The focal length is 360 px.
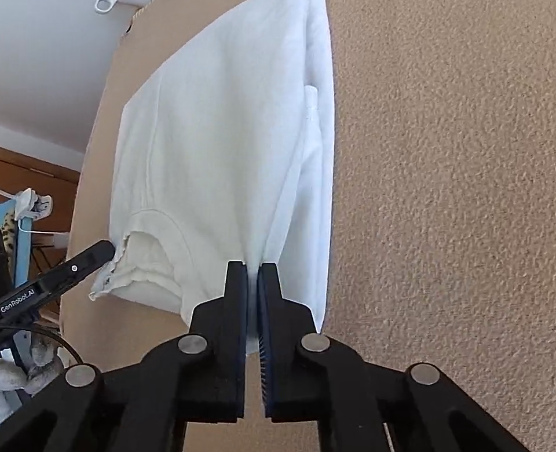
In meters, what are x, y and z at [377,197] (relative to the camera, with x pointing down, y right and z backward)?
(-0.011, 0.041, -0.142)

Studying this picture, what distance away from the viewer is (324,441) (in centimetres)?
6.1

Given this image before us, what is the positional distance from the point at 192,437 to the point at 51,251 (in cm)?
94.6

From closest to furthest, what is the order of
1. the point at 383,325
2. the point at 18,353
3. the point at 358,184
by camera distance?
the point at 383,325
the point at 358,184
the point at 18,353

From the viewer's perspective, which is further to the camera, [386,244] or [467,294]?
[386,244]

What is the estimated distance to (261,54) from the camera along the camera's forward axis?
0.175 metres

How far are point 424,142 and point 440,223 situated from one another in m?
0.033

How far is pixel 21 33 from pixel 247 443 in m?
1.002

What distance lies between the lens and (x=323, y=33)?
17.3 cm

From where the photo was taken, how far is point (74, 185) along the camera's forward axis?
1626 mm

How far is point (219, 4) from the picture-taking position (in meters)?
0.276

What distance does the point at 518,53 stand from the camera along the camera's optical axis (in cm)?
10.3

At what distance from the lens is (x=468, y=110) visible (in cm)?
11.8

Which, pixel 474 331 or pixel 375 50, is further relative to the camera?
pixel 375 50

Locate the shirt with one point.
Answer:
[230, 118]

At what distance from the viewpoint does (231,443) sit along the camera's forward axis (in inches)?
6.78

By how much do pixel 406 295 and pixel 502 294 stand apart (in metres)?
0.037

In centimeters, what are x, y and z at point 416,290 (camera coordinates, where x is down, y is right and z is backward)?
(2.4, 5.1, -12.4)
